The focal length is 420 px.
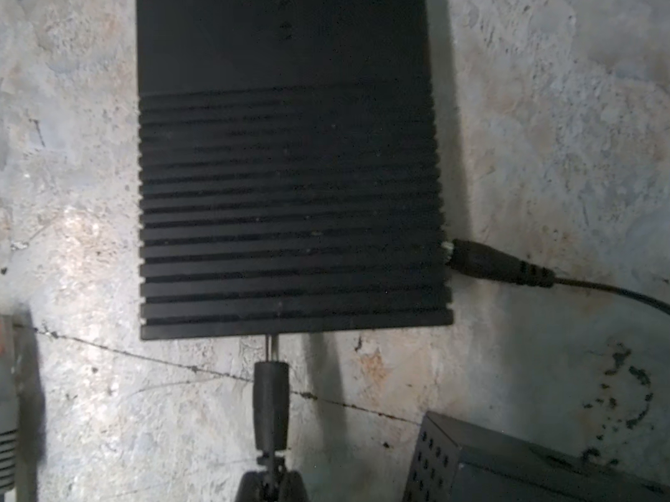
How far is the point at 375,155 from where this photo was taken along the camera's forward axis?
9.9 centimetres

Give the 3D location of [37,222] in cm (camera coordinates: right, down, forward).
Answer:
(-8.7, -0.8, 11.1)

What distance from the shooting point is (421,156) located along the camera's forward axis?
0.329ft

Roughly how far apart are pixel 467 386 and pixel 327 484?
0.046 m

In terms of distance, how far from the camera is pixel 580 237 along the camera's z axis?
0.425 feet

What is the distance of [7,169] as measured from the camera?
11.1cm

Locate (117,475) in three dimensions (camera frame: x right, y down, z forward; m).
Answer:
(-0.061, 0.060, 0.110)

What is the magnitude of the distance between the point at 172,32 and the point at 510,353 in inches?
4.64

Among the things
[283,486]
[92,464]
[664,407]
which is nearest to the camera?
[283,486]

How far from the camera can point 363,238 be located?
0.317ft

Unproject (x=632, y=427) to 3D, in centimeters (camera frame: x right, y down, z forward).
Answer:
(7.9, 4.5, 12.8)

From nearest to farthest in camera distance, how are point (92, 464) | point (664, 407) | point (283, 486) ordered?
point (283, 486) < point (92, 464) < point (664, 407)

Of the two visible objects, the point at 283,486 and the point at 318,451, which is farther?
the point at 318,451

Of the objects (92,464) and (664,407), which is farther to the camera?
(664,407)

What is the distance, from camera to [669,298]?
0.131 meters

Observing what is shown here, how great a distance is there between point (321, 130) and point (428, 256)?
0.118 feet

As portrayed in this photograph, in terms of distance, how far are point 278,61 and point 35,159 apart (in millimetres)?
78

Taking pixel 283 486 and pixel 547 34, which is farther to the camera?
pixel 547 34

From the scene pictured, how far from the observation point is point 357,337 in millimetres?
120

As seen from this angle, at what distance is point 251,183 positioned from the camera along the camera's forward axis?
0.095 m

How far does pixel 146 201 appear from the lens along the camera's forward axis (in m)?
0.091

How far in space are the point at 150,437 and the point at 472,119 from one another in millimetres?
125
